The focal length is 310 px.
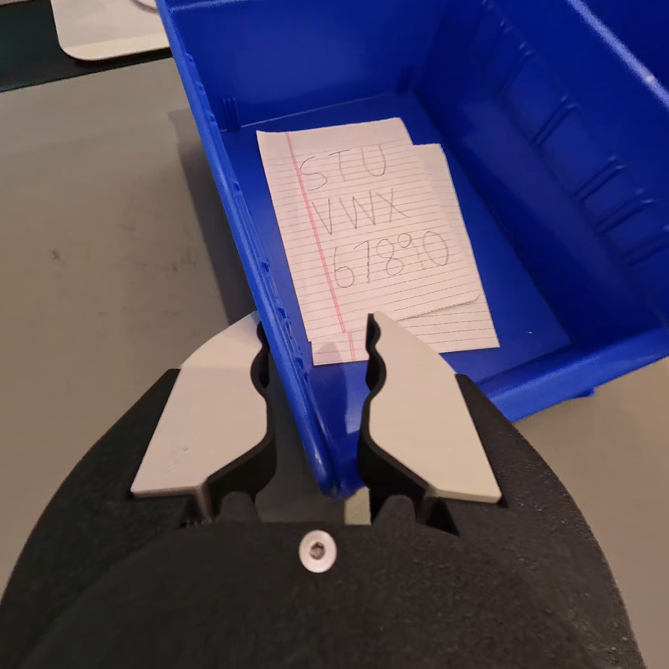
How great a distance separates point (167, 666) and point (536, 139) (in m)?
0.28

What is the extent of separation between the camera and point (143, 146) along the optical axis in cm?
24.4

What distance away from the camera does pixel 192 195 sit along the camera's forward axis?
234 mm

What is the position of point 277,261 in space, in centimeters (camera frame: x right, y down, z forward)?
(-4.2, -5.3, 22.2)

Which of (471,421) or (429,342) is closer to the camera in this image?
(471,421)

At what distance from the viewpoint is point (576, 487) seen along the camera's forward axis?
19.6cm

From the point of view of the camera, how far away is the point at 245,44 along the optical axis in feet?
0.69

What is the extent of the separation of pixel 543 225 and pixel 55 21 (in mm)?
456

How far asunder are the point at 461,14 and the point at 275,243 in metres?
0.21

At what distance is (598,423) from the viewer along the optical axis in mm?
210

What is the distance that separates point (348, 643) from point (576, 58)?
0.27 metres

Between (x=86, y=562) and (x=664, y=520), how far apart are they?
287 mm

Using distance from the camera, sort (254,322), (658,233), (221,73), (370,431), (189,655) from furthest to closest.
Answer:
(221,73) > (658,233) > (254,322) > (370,431) > (189,655)

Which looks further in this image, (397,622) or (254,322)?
(254,322)

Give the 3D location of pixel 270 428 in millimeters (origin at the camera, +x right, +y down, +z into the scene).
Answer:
(-16, 23, 74)

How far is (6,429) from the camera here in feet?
0.57

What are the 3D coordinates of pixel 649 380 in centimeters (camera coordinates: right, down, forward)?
(21.4, 3.1, 22.2)

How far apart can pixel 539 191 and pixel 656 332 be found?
110 mm

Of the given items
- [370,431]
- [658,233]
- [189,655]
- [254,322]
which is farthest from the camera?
[658,233]

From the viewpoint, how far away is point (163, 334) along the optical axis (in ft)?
0.65

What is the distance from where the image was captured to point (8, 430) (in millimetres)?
173

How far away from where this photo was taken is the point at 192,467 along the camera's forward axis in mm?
64

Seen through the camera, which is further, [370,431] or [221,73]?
[221,73]
